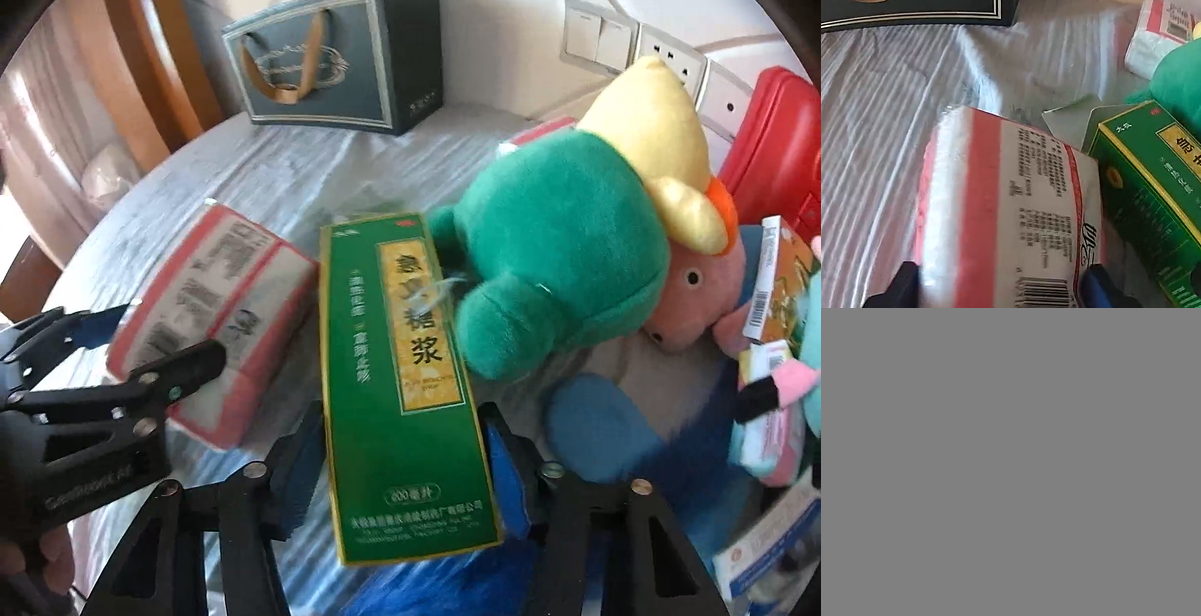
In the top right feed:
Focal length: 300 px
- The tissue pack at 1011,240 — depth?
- Approximately 10.3 centimeters.
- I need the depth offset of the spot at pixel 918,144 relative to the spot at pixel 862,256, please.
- Approximately 5.1 centimeters.
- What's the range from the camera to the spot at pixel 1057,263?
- I'd estimate 10.7 centimeters.
